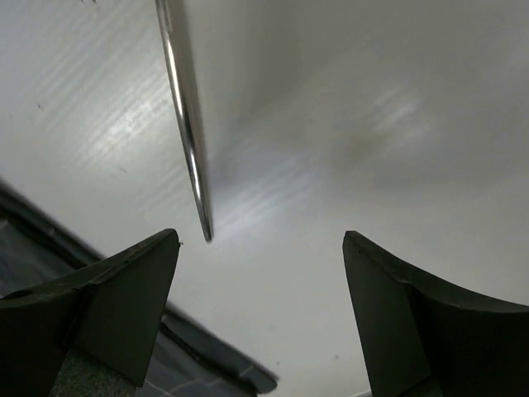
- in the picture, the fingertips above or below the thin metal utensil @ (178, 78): Below.
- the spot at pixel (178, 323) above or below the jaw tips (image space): Below.
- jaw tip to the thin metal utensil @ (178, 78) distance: 3 inches.
